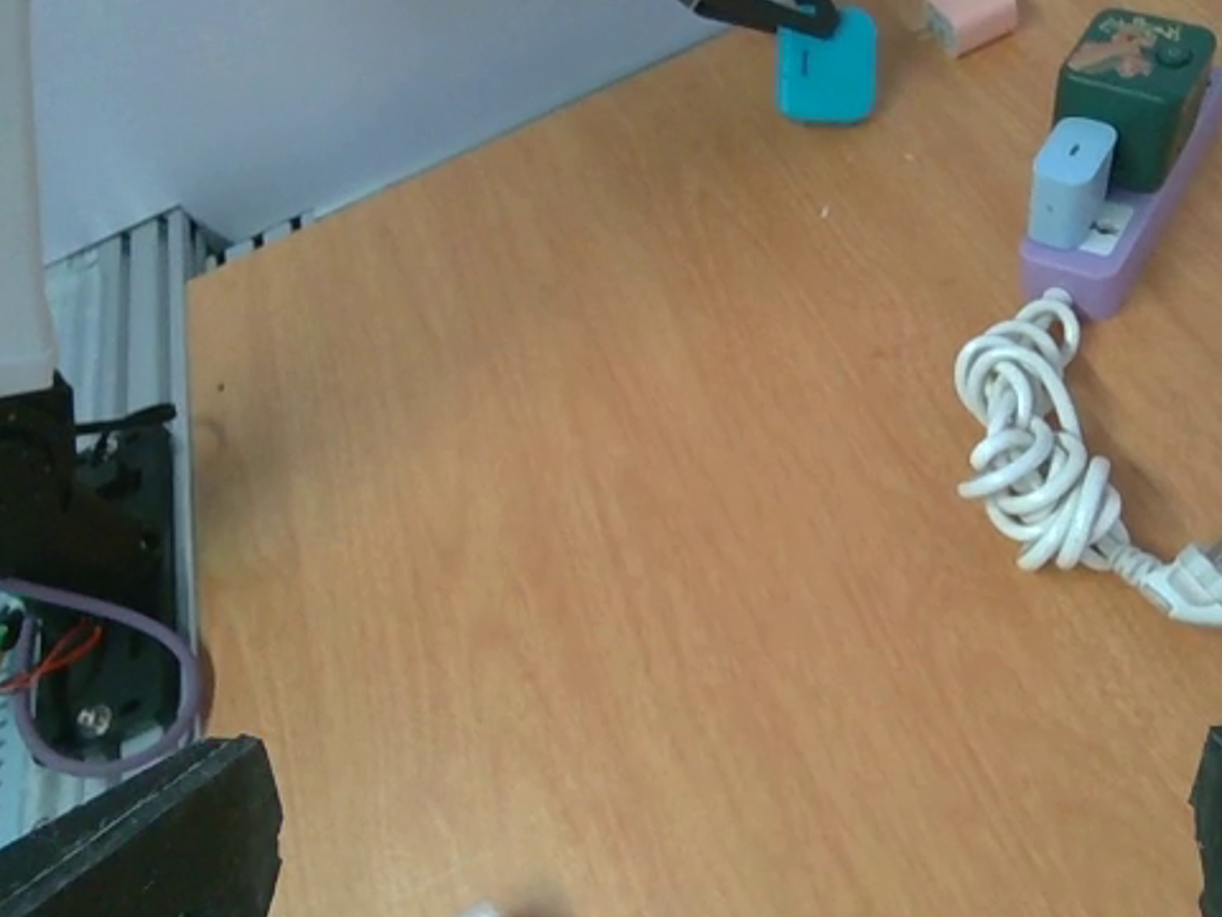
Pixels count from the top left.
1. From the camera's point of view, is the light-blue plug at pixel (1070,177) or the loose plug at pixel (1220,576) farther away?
light-blue plug
